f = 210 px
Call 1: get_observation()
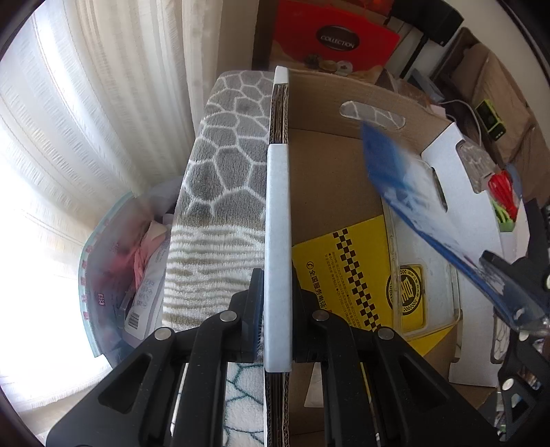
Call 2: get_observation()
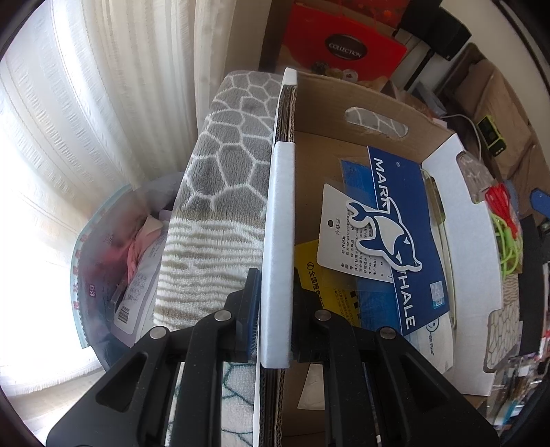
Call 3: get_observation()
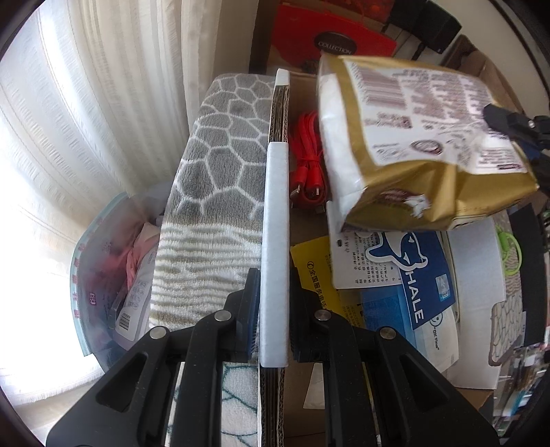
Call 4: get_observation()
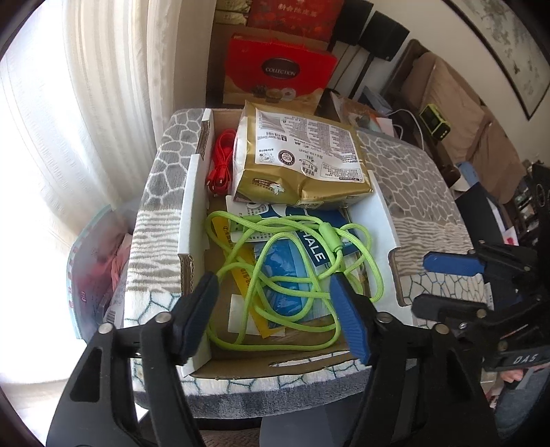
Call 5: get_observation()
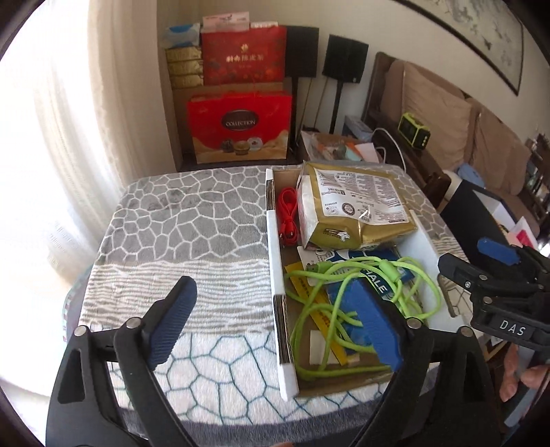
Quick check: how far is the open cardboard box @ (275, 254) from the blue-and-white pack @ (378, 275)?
4.9 inches.

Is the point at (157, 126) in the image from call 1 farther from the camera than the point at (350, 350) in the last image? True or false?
True.

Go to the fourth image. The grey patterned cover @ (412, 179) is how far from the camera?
13.5 inches.

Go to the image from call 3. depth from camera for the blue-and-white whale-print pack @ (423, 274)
4.6 inches.

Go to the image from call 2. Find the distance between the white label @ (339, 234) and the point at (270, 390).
3.4 inches.

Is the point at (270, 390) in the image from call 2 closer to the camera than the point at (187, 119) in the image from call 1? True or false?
True.

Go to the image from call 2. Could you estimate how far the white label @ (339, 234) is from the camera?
4.4 inches.

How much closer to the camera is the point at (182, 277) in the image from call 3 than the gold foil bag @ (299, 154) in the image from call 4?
2.5 inches.

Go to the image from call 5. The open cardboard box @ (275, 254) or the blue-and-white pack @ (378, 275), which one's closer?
The open cardboard box.

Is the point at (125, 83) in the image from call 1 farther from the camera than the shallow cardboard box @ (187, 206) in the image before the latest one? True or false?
True.

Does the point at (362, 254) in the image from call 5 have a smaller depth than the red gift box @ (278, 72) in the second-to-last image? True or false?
True.

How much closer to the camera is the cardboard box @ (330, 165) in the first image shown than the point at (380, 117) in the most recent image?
26.1 inches.

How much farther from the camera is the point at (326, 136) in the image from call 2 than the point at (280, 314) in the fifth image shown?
1.3 inches.

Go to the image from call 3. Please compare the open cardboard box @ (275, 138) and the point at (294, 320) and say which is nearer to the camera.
The point at (294, 320).

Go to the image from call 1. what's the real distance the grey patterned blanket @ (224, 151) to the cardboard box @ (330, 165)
3.4 inches.

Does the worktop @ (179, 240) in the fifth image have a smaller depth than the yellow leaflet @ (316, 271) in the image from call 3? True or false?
False.

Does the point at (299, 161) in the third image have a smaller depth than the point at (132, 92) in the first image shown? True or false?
True.

